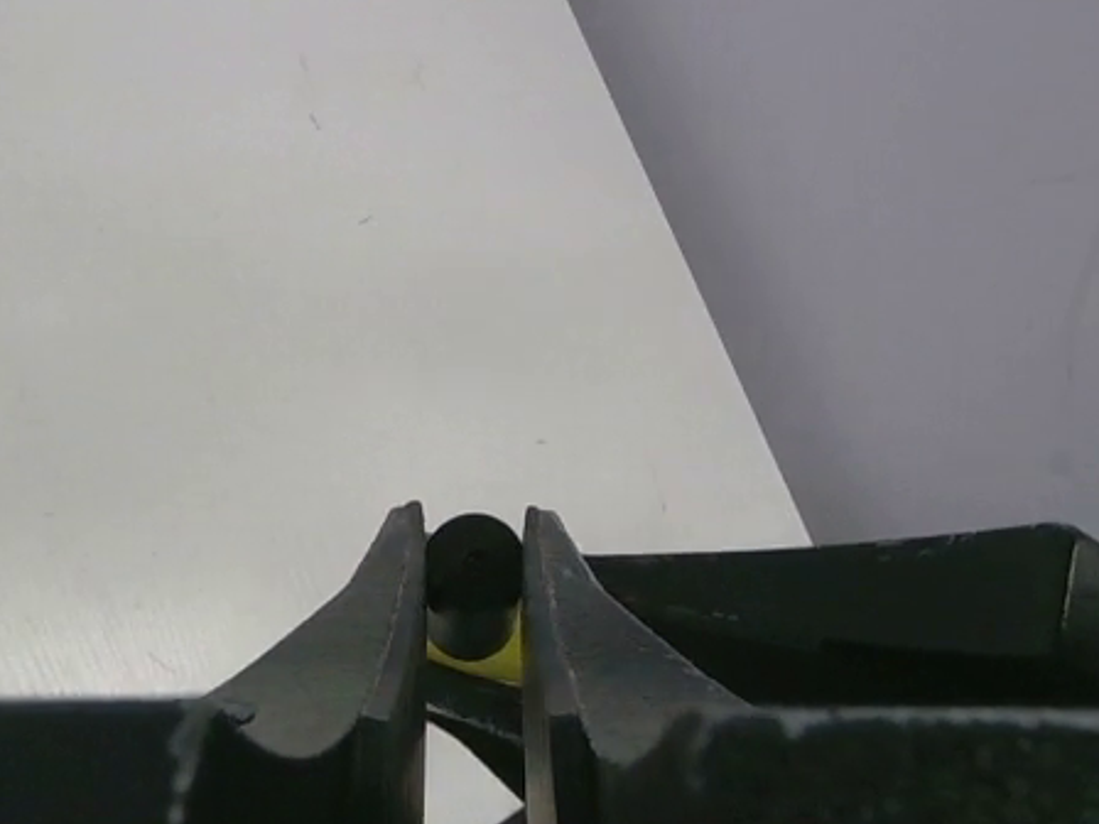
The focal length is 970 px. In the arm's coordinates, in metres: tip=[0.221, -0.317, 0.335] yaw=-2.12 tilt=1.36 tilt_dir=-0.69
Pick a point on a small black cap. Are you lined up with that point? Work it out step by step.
Small black cap: at (474, 565)
Where the gripper would land if it went straight down: (48, 733)
Error right in the picture ~ -0.006 m, after correcting for the viewing angle (in raw pixels, the point is right of the landing spot)
Error up in the picture ~ -0.008 m, after correcting for the viewing angle (in raw pixels, the point is above the landing spot)
Picture right, in the arm's axes = (cos(yaw), sin(yaw)) = (cos(-2.12), sin(-2.12)) = (-0.522, -0.853)
Picture up, in the arm's axes = (-sin(yaw), cos(yaw)) = (0.853, -0.522)
Move = error right * picture right + error up * picture up = -0.006 * (-0.522, -0.853) + (-0.008) * (0.853, -0.522) = (-0.004, 0.009) m
Goal = tip + move = (0.221, -0.317) + (-0.004, 0.009) = (0.217, -0.308) m
Length of the move = sqrt((-0.004)**2 + 0.009**2) = 0.010 m
Lined up (within 0.02 m)? 0.010 < 0.02, so yes
